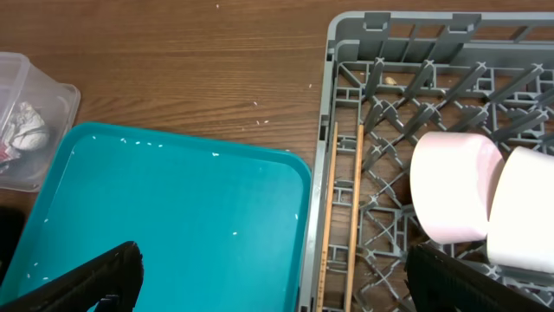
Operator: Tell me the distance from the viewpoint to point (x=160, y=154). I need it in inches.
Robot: 17.0 in
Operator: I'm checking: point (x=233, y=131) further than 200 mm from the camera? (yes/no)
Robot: Yes
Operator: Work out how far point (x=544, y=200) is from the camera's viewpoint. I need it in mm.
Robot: 224 mm
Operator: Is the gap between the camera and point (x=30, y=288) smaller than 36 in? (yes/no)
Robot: Yes
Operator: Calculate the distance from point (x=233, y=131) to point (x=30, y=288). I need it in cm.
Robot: 37.1 cm
